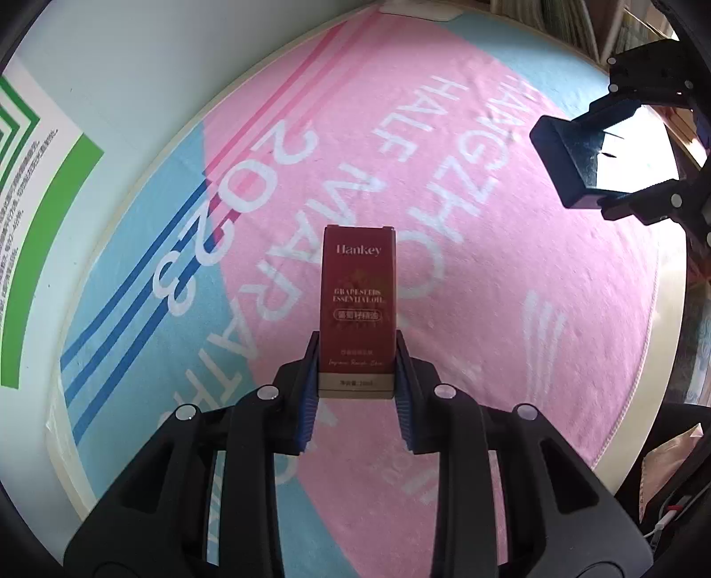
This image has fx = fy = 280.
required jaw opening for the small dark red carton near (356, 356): 2.8 cm
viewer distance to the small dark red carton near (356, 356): 9.7 cm
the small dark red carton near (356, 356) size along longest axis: 6.5 cm
